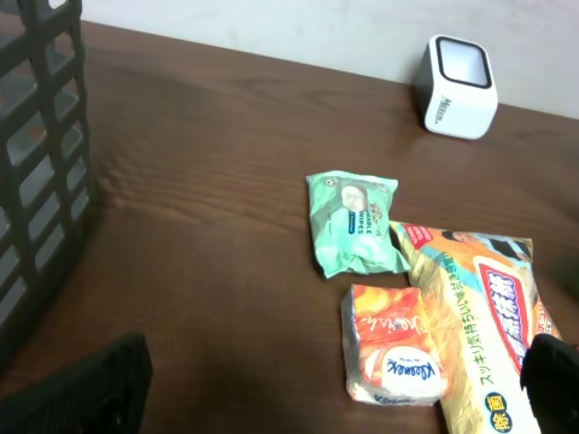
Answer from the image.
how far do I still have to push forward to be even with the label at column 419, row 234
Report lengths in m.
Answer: 0.205
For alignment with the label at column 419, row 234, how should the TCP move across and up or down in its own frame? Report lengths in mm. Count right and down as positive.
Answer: [68, 78]
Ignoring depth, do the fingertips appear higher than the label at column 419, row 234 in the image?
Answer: no
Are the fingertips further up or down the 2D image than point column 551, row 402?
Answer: up
